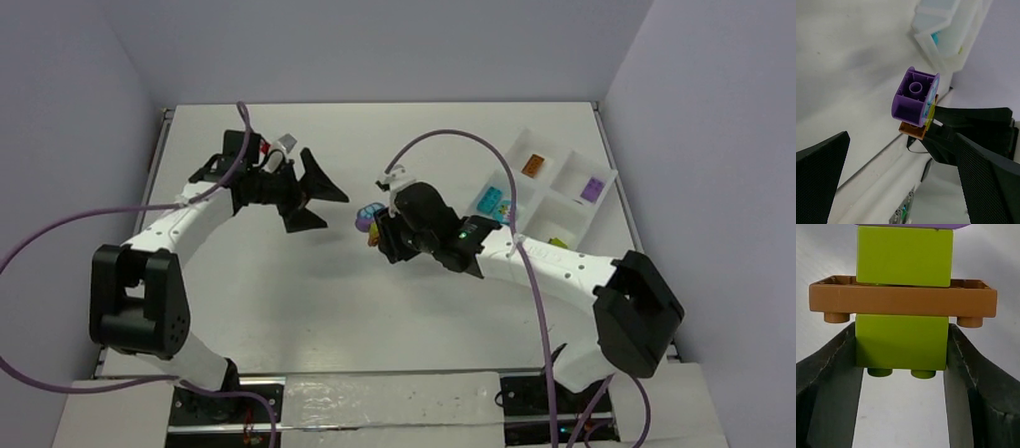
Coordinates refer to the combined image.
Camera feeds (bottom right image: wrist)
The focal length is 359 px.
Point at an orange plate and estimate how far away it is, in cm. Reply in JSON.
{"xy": [903, 298], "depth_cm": 12.2}
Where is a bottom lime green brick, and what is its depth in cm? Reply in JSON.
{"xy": [902, 341], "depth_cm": 12.4}
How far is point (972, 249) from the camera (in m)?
0.255
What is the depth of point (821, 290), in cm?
12.1
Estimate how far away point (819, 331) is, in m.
0.277
